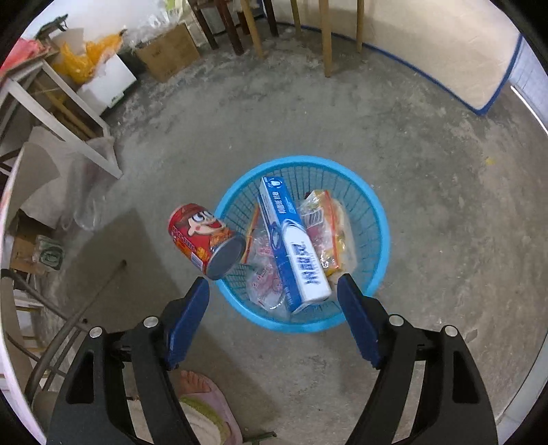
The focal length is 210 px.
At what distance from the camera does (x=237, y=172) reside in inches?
22.09

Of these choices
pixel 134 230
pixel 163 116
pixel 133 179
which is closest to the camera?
pixel 134 230

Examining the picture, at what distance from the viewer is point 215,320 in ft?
1.49

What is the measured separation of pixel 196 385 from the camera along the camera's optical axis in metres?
0.38

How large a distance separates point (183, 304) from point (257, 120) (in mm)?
643

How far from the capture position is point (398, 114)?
0.53 meters

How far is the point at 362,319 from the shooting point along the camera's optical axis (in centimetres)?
7.8

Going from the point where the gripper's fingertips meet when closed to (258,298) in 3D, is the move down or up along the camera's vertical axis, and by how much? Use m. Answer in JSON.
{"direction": "down", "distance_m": 0.059}

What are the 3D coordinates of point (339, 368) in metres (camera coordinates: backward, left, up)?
(-0.369, -0.151, -0.315)

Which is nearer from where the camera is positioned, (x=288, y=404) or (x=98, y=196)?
(x=288, y=404)

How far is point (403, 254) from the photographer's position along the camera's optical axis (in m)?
0.41

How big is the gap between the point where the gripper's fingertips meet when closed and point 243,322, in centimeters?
36.9

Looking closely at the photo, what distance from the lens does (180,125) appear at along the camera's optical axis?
0.69m

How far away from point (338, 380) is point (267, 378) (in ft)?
0.53

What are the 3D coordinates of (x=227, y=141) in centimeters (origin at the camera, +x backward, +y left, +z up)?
(-60.5, 13.6, 25.9)

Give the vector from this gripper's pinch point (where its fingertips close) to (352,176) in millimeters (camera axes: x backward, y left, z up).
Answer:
(-141, -110, 105)

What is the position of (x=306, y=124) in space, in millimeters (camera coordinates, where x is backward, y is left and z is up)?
(-570, -103, 300)

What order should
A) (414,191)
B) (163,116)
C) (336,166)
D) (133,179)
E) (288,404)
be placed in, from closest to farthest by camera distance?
1. (336,166)
2. (288,404)
3. (414,191)
4. (133,179)
5. (163,116)

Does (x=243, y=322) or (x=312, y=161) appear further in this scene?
(x=243, y=322)

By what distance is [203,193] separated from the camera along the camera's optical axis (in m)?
0.56

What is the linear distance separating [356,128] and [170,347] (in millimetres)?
646

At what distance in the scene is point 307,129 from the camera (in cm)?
56.4

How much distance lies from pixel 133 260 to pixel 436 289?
845 millimetres

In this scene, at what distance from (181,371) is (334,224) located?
510 mm

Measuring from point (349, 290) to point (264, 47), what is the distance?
46.08 inches

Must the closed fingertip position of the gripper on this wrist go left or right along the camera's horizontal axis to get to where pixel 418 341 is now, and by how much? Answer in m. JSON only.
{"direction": "right", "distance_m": 0.058}

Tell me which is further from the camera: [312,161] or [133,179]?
[133,179]
